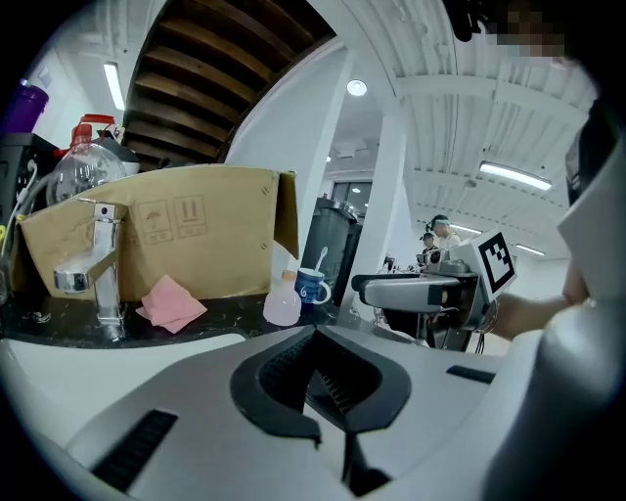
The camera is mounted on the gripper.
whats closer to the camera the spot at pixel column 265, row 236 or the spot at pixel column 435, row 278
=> The spot at pixel column 435, row 278.
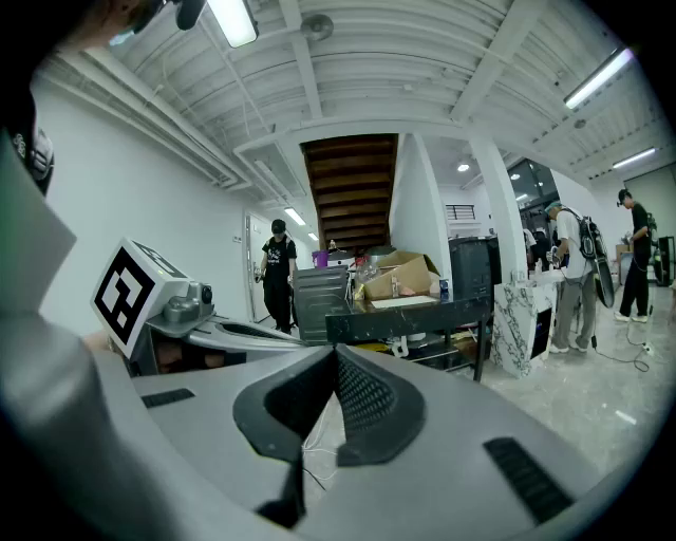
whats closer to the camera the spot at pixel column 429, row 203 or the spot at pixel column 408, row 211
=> The spot at pixel column 429, row 203.
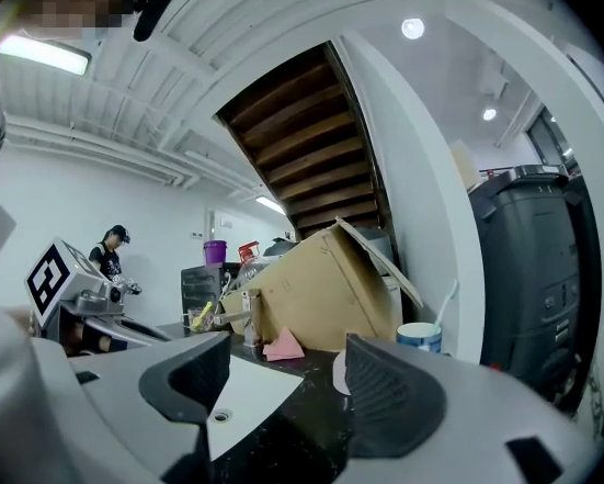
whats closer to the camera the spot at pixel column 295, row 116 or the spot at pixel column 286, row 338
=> The spot at pixel column 286, row 338.
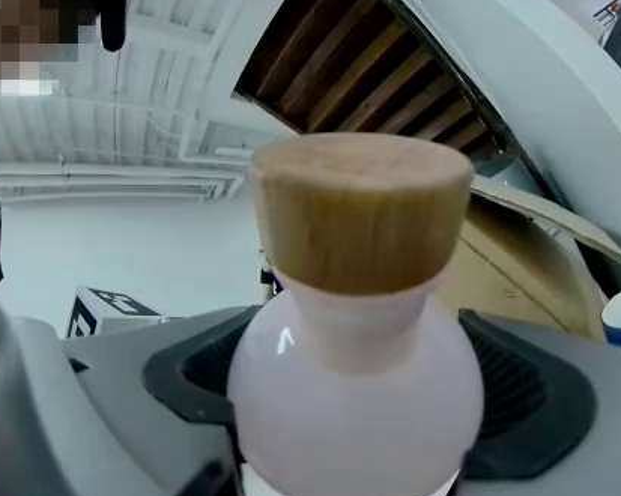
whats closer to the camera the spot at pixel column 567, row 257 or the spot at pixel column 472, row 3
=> The spot at pixel column 567, row 257.
